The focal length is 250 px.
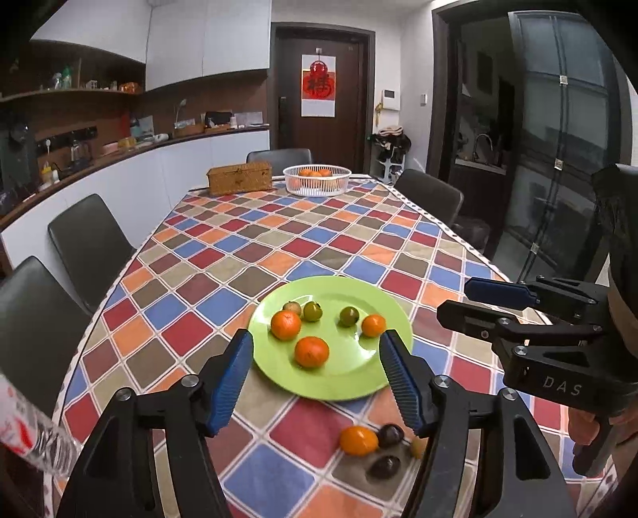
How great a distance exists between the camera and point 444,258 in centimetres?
50.6

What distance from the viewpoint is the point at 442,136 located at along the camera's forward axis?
61.16 inches

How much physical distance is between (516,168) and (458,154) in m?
1.271

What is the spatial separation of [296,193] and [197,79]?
60.36 inches

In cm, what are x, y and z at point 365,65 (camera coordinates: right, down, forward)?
(47.0, -198.2, 171.4)

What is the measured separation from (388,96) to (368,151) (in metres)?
0.629

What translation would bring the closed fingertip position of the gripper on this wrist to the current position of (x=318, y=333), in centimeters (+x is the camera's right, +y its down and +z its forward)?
(0.4, 5.0, 19.6)

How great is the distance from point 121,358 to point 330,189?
0.791 meters

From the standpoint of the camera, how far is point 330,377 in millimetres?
264

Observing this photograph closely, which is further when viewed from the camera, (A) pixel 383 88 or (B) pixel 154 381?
(A) pixel 383 88

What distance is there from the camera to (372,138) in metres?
2.025

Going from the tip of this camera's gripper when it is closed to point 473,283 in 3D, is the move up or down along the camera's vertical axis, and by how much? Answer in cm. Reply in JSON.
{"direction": "up", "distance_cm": 2.5}

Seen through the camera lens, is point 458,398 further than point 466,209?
No

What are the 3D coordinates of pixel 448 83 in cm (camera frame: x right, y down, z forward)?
(104.1, -147.8, 129.5)

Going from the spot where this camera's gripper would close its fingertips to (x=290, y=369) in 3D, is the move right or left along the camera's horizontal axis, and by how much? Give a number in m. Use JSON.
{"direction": "left", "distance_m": 0.030}

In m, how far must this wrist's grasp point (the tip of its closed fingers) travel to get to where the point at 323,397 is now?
0.140

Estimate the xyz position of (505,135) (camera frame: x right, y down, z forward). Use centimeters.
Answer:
(245.2, -175.6, 208.7)

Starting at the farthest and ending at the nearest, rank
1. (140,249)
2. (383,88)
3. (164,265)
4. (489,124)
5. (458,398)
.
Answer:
(489,124) > (383,88) > (140,249) > (164,265) > (458,398)

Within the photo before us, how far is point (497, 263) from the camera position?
4.217 feet

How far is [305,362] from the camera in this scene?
264 mm

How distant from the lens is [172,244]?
1.803ft

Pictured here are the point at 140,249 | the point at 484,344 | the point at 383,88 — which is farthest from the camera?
the point at 383,88

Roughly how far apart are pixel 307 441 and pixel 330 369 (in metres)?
0.094

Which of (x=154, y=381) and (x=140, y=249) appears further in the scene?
(x=140, y=249)

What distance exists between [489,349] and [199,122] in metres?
2.337

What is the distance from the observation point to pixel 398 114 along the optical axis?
77.29 inches

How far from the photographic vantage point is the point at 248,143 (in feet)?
5.512
